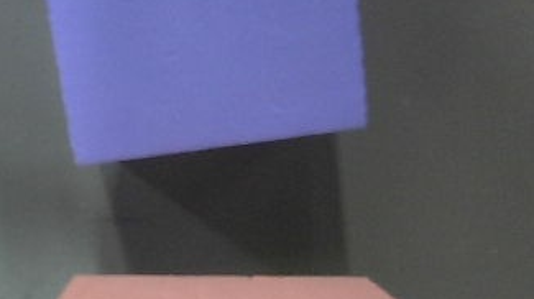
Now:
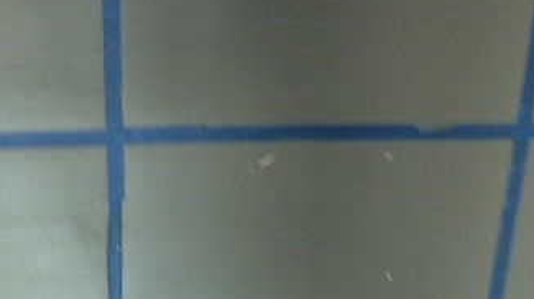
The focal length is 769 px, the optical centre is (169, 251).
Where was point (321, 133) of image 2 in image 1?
out of view
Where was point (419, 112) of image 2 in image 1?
out of view
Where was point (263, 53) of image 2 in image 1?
out of view
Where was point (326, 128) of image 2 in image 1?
out of view
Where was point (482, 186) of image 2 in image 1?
out of view
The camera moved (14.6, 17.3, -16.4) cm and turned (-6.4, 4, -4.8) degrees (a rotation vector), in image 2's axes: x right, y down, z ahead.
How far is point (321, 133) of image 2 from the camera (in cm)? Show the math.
Same point in image 1: out of view, so can't triangulate
Depth by eye ~ 44.2 cm
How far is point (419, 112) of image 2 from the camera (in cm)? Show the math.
Same point in image 1: out of view, so can't triangulate
Depth by eye ~ 44.2 cm
